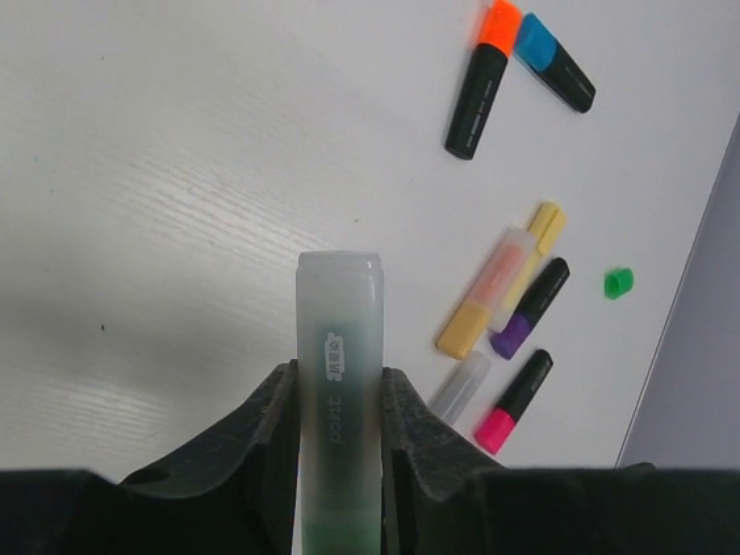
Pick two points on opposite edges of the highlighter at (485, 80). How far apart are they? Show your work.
Physical size ~ 2.4 cm
Edges: (466, 74), (498, 85)
Apparent size = sqrt((498 - 466)**2 + (85 - 74)**2) = 34 px
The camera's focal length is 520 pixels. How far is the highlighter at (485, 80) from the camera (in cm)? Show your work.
Depth = focal length * physical size / apparent size = 520 * 2.4 / 34 = 36.7 cm
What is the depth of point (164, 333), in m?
0.266
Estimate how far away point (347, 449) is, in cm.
14.1
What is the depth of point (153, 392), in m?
0.268
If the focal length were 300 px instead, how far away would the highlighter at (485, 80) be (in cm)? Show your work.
Depth = focal length * physical size / apparent size = 300 * 2.4 / 34 = 21.2 cm
